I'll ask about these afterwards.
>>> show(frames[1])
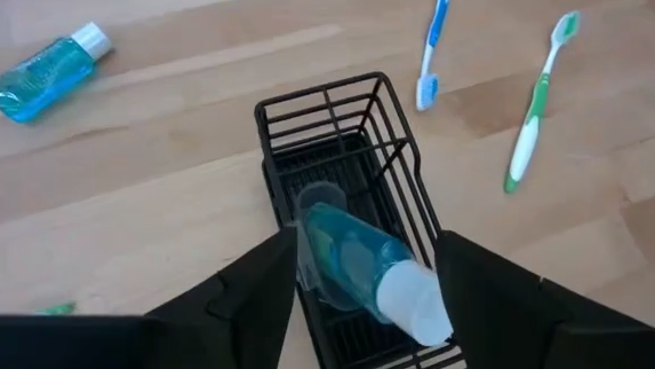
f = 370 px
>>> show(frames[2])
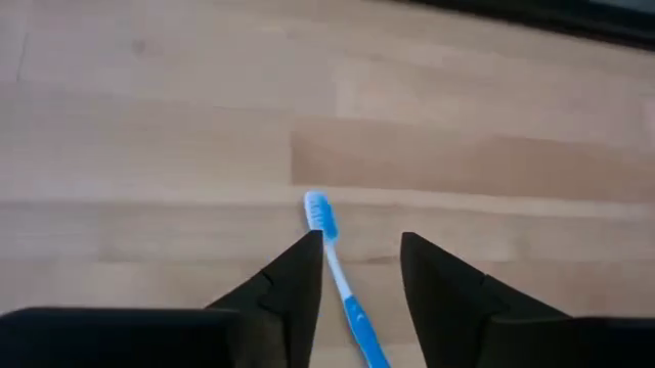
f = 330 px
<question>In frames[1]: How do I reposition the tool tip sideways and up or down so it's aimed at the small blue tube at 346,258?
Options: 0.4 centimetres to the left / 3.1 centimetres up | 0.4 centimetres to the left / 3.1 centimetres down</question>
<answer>0.4 centimetres to the left / 3.1 centimetres down</answer>
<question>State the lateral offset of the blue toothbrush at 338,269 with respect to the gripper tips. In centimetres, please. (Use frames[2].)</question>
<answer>0.6 centimetres to the left</answer>
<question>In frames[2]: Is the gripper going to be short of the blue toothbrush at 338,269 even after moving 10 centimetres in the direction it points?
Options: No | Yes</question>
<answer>No</answer>
